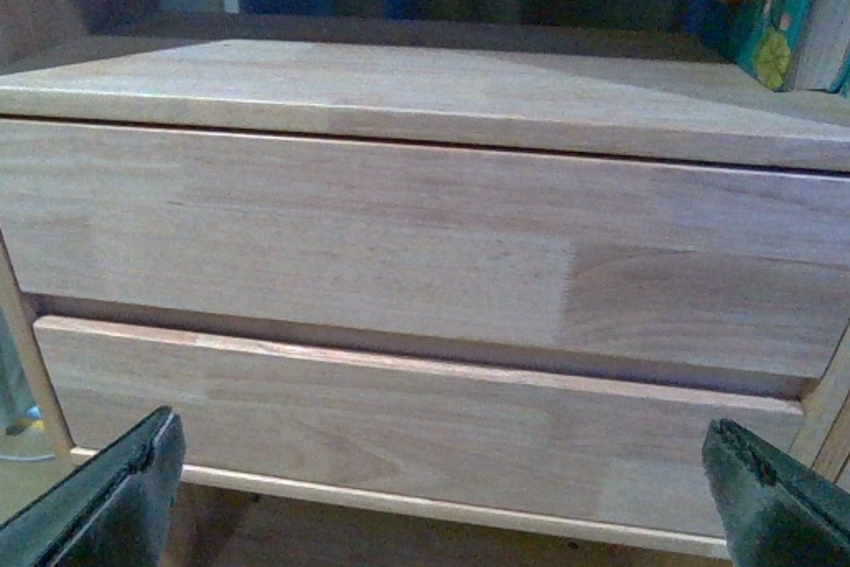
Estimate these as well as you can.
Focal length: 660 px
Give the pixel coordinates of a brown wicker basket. I don't see the brown wicker basket anywhere in the frame.
